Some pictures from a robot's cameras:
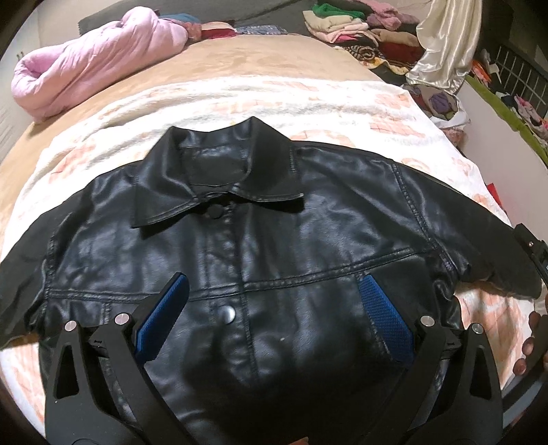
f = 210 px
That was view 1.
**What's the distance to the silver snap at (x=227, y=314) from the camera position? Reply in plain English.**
The silver snap at (x=227, y=314) is at a depth of 15.0 cm.

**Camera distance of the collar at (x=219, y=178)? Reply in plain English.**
The camera sees the collar at (x=219, y=178) at a depth of 21.8 cm.

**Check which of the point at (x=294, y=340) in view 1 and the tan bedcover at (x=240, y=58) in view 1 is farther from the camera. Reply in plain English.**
Of the pair the point at (x=294, y=340) in view 1 and the tan bedcover at (x=240, y=58) in view 1, the one farther out is the tan bedcover at (x=240, y=58) in view 1.

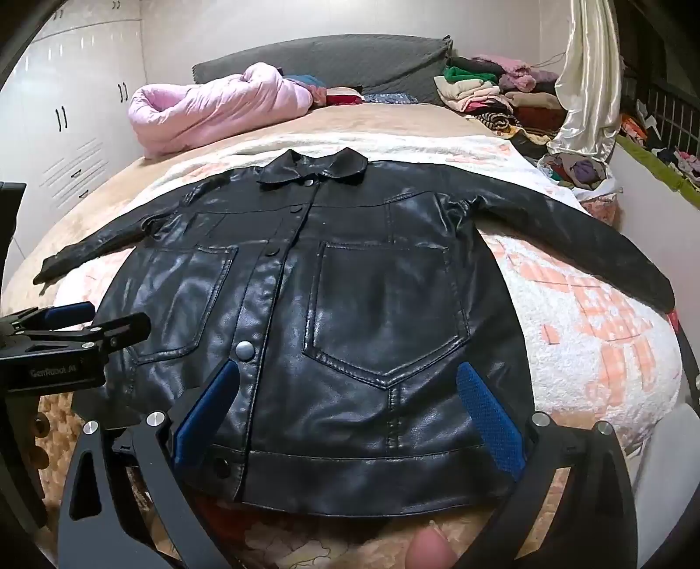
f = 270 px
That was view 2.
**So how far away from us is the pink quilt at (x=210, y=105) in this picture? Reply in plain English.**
Relative to the camera, the pink quilt at (x=210, y=105) sits at a depth of 81.5 cm.

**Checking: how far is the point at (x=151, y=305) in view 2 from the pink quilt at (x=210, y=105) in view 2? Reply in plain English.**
The Euclidean distance from the point at (x=151, y=305) in view 2 to the pink quilt at (x=210, y=105) in view 2 measures 104.9 cm.

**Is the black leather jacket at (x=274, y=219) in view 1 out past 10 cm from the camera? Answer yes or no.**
Yes.

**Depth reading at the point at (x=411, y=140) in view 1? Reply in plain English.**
The point at (x=411, y=140) in view 1 has a depth from the camera of 33.4 cm.

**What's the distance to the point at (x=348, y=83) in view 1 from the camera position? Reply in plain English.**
As far as I can tell, the point at (x=348, y=83) in view 1 is 48.5 cm from the camera.

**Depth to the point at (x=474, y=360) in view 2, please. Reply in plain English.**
From where the picture was taken, the point at (x=474, y=360) in view 2 is about 16.9 cm away.

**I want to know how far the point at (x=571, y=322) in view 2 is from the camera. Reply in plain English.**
From the lens, the point at (x=571, y=322) in view 2 is about 19.7 cm away.

